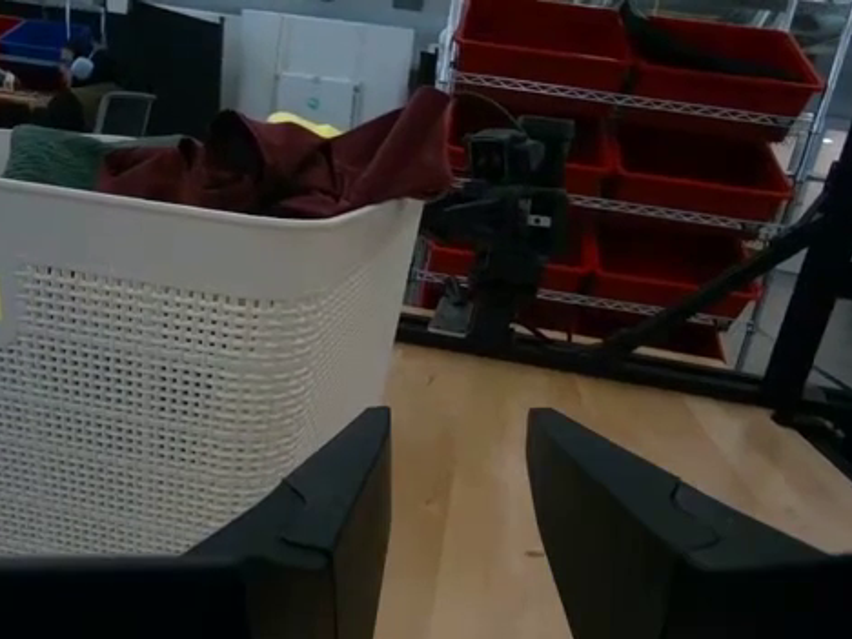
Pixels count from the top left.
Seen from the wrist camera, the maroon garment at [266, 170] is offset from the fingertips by 79 millimeters to the left.
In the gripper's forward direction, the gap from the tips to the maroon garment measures 192 millimeters.
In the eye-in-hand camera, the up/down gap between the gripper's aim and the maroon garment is 33 millimeters up.
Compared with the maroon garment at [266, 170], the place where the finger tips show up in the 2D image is lower.
